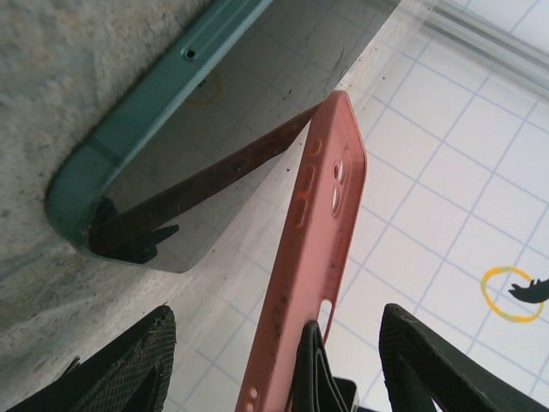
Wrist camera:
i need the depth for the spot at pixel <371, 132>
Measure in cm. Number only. 48
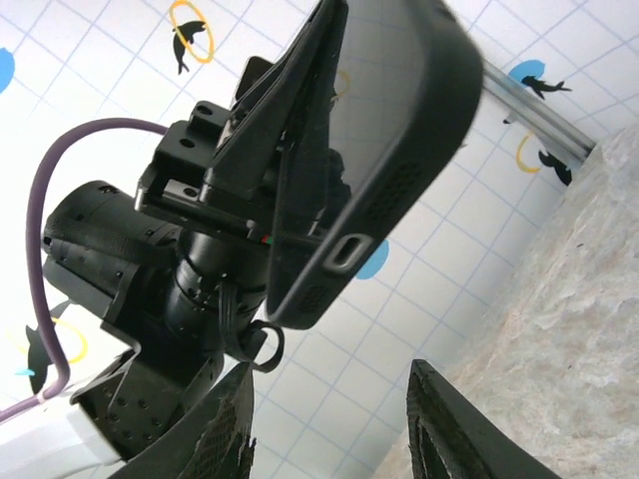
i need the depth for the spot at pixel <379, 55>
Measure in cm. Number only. 8
